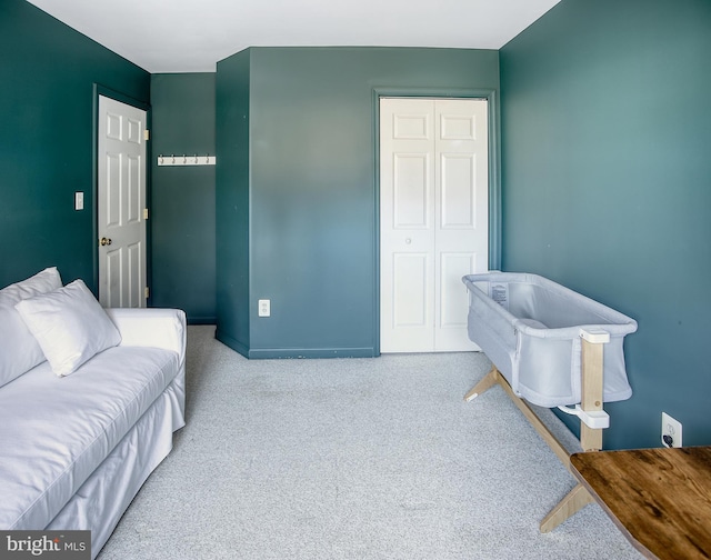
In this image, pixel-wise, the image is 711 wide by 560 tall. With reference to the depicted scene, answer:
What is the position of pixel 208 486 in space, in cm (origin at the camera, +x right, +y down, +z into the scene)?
(-62, 87, 194)

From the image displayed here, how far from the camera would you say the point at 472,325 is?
2.62 meters

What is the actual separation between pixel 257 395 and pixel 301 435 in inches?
24.6

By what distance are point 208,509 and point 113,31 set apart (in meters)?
3.13

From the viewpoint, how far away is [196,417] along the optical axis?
2588mm

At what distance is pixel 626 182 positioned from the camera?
210 cm

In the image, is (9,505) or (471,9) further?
(471,9)

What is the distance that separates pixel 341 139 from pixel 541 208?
155cm

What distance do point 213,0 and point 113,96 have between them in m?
1.40

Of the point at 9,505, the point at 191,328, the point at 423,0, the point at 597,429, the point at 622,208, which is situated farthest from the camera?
the point at 191,328

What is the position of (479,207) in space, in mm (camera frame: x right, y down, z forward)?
(979, -575, 3650)

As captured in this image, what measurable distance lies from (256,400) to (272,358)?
796mm

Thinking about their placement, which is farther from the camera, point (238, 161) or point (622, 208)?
point (238, 161)

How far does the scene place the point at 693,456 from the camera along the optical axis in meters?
1.18

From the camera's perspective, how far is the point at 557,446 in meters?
1.98

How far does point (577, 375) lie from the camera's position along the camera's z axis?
1.73m

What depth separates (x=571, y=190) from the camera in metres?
2.58

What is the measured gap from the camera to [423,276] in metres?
3.68

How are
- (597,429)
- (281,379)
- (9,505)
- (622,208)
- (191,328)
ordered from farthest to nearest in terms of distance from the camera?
(191,328) > (281,379) > (622,208) > (597,429) > (9,505)

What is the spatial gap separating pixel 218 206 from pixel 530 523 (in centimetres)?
326

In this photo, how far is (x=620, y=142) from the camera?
2.13m

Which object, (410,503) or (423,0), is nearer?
(410,503)

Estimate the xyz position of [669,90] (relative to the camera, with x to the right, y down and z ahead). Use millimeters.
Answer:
(1243, -750, 1830)
